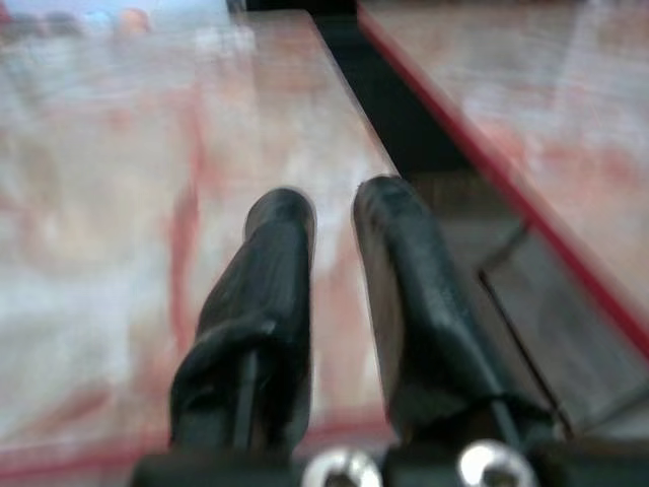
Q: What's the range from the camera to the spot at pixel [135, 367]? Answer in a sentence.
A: I'd estimate 16 centimetres.
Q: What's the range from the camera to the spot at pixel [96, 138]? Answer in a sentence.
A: I'd estimate 35 centimetres.
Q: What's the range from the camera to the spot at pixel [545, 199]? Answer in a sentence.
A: I'd estimate 24 centimetres.
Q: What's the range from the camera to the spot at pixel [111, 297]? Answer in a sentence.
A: I'd estimate 19 centimetres.
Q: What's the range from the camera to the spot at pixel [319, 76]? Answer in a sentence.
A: I'd estimate 47 centimetres.
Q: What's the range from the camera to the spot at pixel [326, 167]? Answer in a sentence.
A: I'd estimate 29 centimetres.
